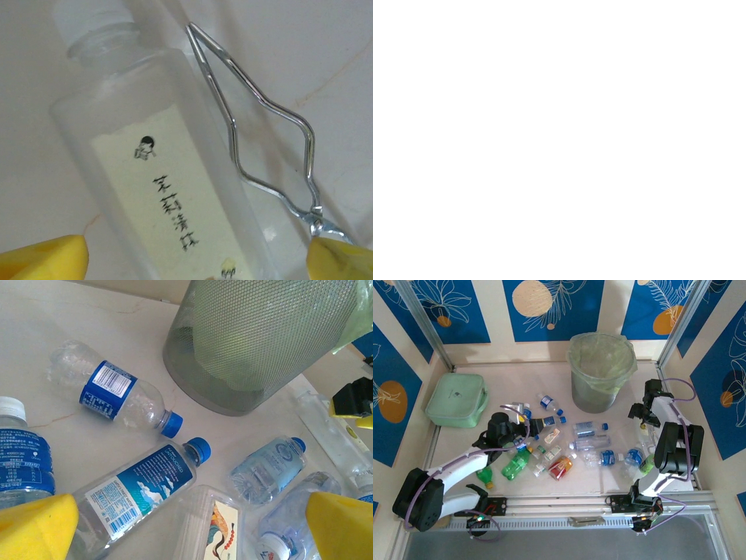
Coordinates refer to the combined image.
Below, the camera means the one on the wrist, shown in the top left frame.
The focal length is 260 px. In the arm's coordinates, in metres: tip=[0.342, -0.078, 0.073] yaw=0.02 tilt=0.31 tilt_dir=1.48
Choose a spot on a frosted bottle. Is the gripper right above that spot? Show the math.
Frosted bottle: at (170, 196)
Going straight down, the gripper lands at: (197, 244)
Error right in the picture ~ -0.010 m
Error up in the picture ~ 0.019 m
Picture right, in the arm's axes = (cos(yaw), sin(yaw)) = (cos(0.02), sin(0.02)) = (1.000, 0.020)
Picture up, in the arm's axes = (-sin(yaw), cos(yaw)) = (-0.020, 1.000)
Move = error right * picture right + error up * picture up = -0.010 * (1.000, 0.020) + 0.019 * (-0.020, 1.000) = (-0.010, 0.019) m
Goal = tip + move = (0.342, -0.078) + (-0.010, 0.019) = (0.332, -0.059) m
Length of the move = sqrt((-0.010)**2 + 0.019**2) = 0.021 m
Lined up (within 0.02 m)? 0.021 >= 0.02, so no
